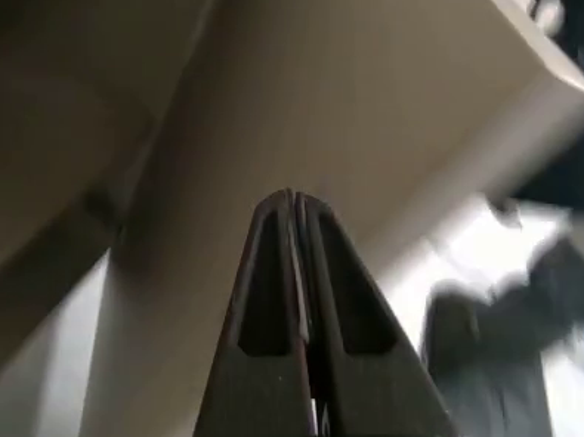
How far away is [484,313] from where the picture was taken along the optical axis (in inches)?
20.19

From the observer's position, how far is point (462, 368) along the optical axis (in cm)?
49.2

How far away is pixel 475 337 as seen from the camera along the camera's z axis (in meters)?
0.510

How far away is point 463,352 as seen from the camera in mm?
503

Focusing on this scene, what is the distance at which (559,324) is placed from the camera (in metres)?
0.462

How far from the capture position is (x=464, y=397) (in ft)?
1.556

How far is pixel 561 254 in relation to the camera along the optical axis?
45.2 centimetres

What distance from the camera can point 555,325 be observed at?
18.32 inches

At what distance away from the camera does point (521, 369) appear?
501mm
